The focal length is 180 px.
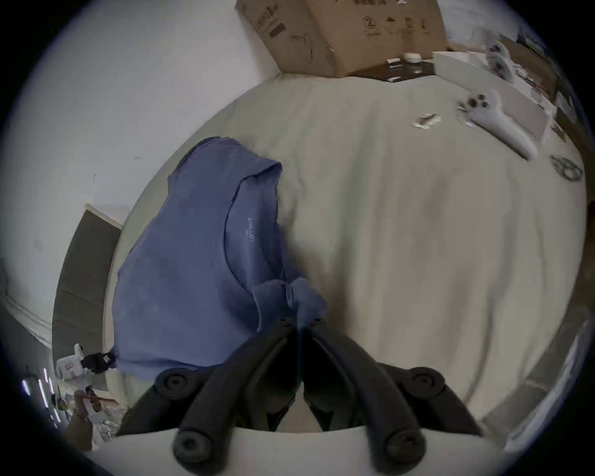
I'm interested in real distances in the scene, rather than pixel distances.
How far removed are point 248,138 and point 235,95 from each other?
28.95 inches

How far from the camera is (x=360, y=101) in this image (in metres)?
0.211

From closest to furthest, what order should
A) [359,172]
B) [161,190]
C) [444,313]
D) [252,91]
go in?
1. [444,313]
2. [359,172]
3. [161,190]
4. [252,91]

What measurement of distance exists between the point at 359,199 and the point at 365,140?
0.279ft

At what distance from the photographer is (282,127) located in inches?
10.24

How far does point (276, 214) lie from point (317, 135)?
0.408 feet

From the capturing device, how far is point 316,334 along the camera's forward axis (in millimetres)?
77

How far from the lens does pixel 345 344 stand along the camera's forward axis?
0.067 meters

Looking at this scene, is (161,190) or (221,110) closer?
(161,190)

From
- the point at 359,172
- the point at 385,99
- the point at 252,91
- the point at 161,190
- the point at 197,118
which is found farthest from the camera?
the point at 197,118

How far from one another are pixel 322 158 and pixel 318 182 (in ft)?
0.119

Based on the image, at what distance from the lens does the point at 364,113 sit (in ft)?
0.630

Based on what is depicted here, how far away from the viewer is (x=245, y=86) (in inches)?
26.68

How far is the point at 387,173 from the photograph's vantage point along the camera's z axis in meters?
0.140

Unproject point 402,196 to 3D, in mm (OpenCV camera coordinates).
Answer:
(87, -34, 127)

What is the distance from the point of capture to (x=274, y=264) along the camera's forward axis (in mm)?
158

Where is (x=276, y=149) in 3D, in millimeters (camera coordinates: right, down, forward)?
(-30, -128, 231)

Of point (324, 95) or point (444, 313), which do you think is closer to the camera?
point (444, 313)

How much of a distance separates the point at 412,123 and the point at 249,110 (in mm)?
442

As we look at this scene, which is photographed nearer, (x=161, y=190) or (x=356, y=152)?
(x=356, y=152)

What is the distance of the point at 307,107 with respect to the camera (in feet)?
0.866

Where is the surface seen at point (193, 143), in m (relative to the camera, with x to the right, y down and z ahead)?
(-0.418, -0.379, 0.559)

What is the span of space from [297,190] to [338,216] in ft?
0.181
